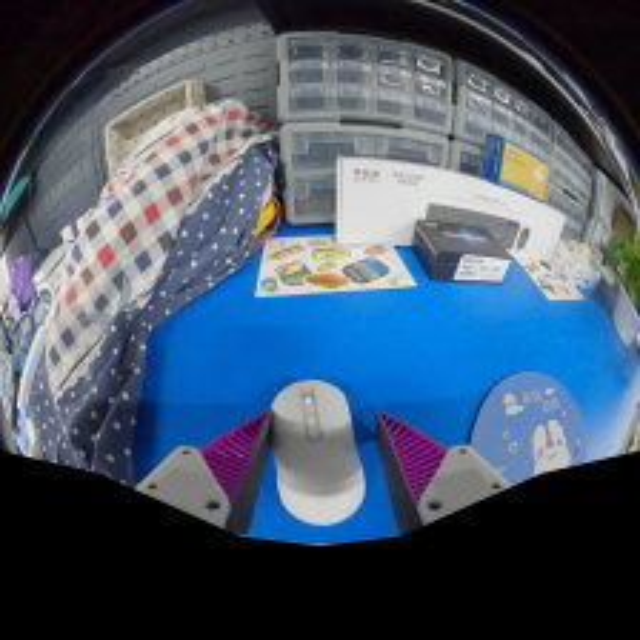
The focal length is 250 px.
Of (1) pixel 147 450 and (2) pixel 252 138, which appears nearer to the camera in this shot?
(1) pixel 147 450

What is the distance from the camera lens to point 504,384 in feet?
0.676

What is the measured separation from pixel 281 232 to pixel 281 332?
231 millimetres

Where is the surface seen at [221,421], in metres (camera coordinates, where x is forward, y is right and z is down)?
(0.196, -0.088, 0.090)

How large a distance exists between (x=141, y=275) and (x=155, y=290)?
0.028 metres

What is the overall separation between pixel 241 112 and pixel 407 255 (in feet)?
1.213

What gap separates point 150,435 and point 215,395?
0.085m

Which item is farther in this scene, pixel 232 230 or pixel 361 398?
pixel 232 230

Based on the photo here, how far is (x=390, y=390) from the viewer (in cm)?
21.7

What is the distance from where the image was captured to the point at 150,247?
22.5cm

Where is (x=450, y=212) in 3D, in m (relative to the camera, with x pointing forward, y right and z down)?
(0.336, 0.208, -0.171)

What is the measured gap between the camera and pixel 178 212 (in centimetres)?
24.3

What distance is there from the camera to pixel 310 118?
0.287m

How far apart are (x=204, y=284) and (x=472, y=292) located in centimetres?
37.1

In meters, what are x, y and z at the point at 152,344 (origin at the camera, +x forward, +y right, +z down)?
(0.254, -0.205, 0.031)

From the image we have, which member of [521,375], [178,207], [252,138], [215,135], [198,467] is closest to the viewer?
[198,467]

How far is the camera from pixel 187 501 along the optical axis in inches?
2.33

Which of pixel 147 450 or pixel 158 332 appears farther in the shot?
pixel 158 332

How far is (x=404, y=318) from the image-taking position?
0.912 ft

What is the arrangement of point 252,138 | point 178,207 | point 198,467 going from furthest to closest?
point 252,138 > point 178,207 > point 198,467

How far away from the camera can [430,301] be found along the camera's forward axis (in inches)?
11.70

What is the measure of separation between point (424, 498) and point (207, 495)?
78mm

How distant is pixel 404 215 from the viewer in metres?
0.346
